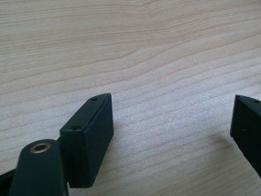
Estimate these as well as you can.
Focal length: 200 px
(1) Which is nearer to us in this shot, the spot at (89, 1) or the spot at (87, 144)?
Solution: spot at (87, 144)
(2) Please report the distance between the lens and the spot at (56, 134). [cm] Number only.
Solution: 11.3
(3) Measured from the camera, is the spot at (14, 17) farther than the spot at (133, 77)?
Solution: yes
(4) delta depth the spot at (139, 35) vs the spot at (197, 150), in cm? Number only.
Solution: 4.4
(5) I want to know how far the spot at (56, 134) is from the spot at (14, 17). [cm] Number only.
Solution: 10.5
